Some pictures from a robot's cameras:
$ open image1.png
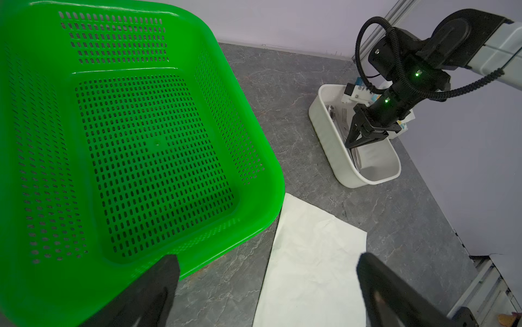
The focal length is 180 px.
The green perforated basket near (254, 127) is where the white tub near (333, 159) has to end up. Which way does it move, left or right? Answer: Left
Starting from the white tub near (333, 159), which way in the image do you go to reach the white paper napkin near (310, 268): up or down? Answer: Down
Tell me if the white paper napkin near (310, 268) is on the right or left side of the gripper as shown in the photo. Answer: Right
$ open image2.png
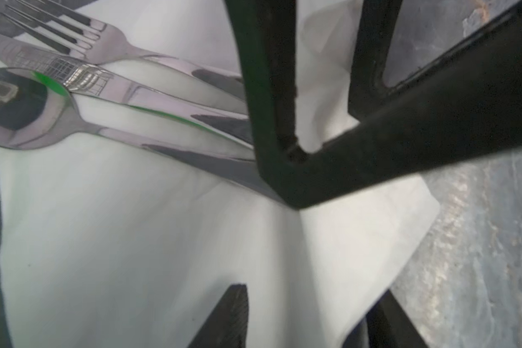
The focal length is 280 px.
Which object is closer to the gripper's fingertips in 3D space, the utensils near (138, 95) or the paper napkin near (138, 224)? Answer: The paper napkin
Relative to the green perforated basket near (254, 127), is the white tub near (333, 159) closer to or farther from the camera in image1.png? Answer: Farther
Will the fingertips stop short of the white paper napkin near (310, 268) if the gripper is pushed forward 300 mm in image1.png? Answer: No
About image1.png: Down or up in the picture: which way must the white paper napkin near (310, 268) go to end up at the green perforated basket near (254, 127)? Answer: Up
